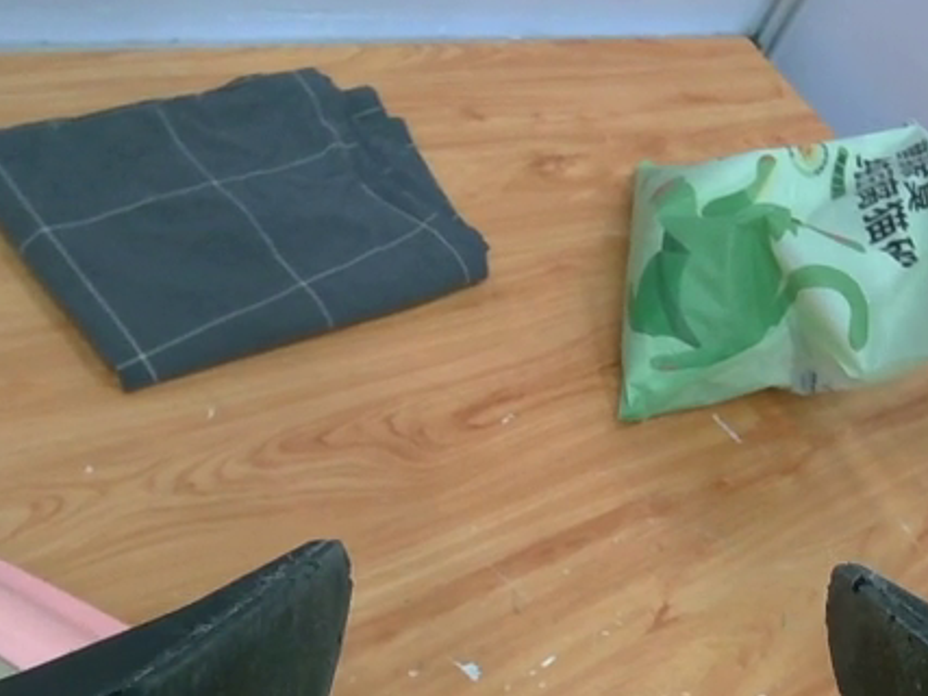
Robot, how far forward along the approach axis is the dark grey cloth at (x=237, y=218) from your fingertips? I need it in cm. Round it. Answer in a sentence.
In the gripper's forward direction, the gap from the tips to the dark grey cloth at (x=237, y=218) measures 33 centimetres.
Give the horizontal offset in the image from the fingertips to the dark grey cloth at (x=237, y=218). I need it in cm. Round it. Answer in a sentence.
The sideways correction needed to align the end effector with the dark grey cloth at (x=237, y=218) is 21 centimetres left.
